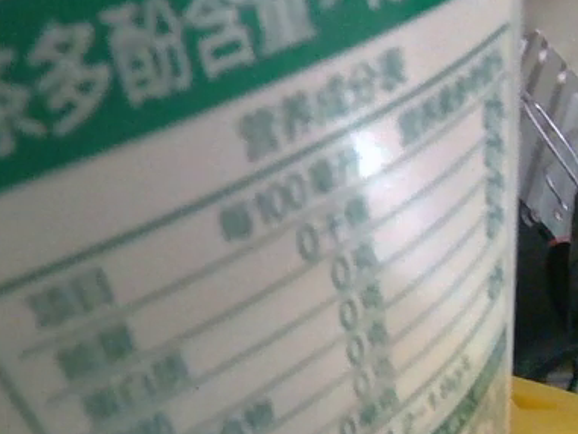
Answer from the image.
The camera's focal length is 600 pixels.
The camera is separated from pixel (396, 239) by 5.7 centimeters.
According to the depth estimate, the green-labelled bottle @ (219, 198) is 4.8 centimeters from the camera.
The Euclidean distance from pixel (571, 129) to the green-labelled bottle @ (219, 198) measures 55.7 centimeters.
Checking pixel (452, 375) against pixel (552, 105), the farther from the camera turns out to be pixel (552, 105).
